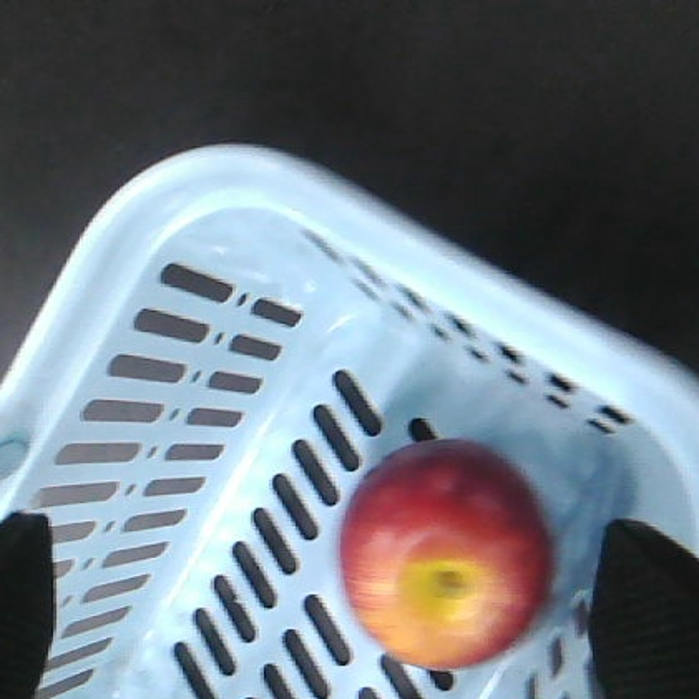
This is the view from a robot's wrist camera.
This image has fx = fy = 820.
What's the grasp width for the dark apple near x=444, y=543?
7.4 centimeters
